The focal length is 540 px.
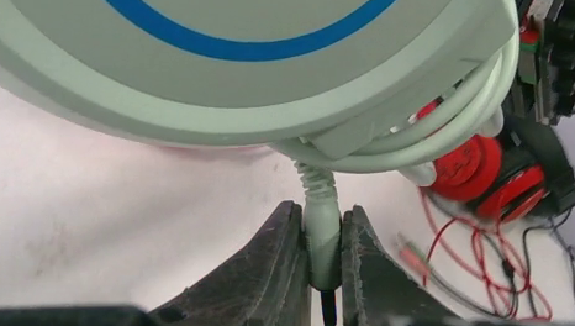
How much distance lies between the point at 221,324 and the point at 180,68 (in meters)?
0.033

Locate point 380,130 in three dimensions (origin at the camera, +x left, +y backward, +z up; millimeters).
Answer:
(-17, -95, 6)

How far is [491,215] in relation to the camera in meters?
0.570

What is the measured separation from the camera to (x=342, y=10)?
0.068 meters

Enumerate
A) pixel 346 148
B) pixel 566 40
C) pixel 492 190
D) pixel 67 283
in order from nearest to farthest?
pixel 346 148 → pixel 566 40 → pixel 67 283 → pixel 492 190

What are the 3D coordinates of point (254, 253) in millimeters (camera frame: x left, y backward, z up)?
(6, -107, -18)

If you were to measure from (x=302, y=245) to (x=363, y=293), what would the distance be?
3.2cm

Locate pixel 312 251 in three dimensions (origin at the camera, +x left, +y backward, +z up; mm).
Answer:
(-6, -116, -19)

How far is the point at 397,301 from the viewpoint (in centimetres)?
7.9

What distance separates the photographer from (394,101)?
0.089 metres

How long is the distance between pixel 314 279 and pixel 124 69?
7.0 centimetres

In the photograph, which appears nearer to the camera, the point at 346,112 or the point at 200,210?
the point at 346,112

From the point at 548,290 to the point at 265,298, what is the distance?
57.6 cm

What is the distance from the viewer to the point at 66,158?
1.231ft

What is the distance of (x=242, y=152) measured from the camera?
46.8 centimetres

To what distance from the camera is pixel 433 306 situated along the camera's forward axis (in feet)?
0.264

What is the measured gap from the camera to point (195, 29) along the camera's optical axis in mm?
63

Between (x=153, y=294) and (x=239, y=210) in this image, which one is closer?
(x=153, y=294)

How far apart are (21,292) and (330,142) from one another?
0.875 ft

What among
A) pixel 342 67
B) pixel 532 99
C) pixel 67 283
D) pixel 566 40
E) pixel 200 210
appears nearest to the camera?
pixel 342 67

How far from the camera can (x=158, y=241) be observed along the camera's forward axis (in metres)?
0.367

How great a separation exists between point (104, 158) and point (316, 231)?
0.305m

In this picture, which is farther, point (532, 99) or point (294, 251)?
point (532, 99)
